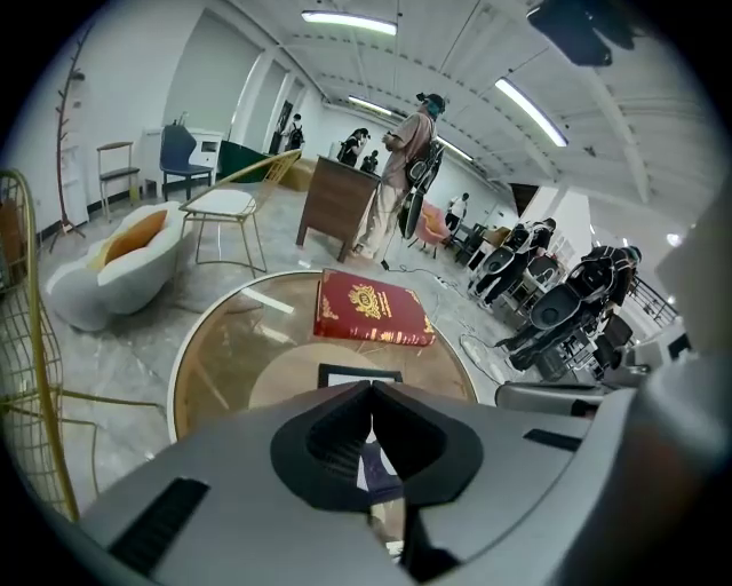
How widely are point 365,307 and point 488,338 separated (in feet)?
5.938

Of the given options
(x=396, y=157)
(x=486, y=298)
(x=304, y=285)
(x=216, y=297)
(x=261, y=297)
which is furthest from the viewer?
(x=486, y=298)

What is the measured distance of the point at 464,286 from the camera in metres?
2.466

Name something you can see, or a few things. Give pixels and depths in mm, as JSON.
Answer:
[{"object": "red book", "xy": [372, 307], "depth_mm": 367}, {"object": "wooden desk", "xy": [337, 206], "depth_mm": 1178}]

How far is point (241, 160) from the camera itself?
1.907 metres

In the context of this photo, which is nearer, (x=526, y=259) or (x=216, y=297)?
(x=216, y=297)

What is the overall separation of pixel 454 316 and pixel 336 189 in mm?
1519

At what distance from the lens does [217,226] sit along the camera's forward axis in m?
1.124

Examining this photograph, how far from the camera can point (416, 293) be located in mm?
1592

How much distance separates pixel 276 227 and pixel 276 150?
355.3 centimetres

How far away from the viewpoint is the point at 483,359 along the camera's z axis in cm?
124.5

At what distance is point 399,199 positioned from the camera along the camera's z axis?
4.285 feet

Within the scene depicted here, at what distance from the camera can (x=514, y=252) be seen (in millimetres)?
1681

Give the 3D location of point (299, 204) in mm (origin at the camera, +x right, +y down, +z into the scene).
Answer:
(-1023, -1342, 2314)

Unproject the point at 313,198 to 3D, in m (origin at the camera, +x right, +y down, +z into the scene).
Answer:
(-0.394, -0.703, 1.147)

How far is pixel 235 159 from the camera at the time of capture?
183.7 cm

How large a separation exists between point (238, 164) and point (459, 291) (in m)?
3.813

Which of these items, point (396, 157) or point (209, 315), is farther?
point (396, 157)
